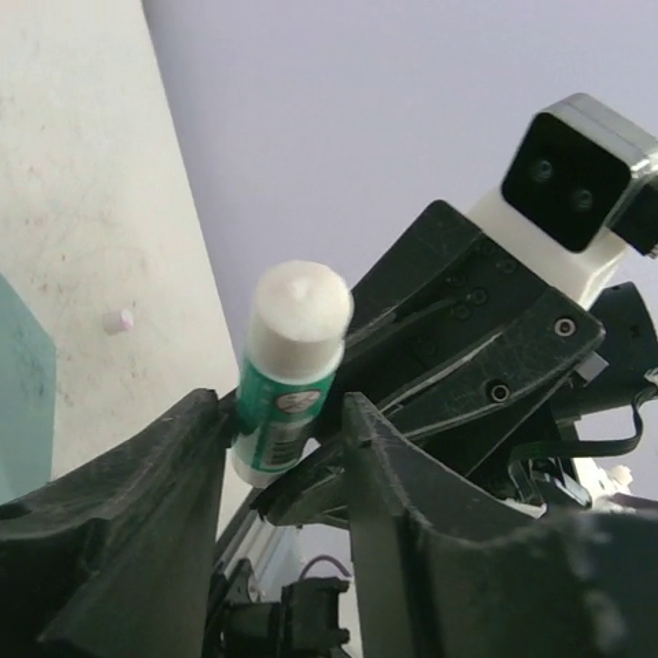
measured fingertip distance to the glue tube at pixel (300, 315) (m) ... 0.05
